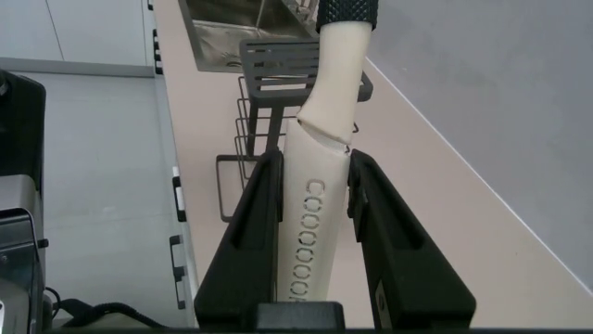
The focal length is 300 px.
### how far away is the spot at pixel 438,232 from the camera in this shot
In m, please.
Depth: 0.427 m.

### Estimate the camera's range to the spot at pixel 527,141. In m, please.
0.554 m from the camera.

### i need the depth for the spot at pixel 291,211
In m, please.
About 0.118 m from the camera.

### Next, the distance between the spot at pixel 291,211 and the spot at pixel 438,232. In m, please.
Best guess: 0.379 m.

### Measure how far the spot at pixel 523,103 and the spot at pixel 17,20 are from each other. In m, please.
They're about 1.869 m apart.

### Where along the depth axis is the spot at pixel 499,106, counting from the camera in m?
Roughly 0.592 m.

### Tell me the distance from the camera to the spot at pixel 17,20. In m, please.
That's 1.303 m.

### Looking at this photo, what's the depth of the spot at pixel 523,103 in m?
The spot at pixel 523,103 sits about 0.553 m away.

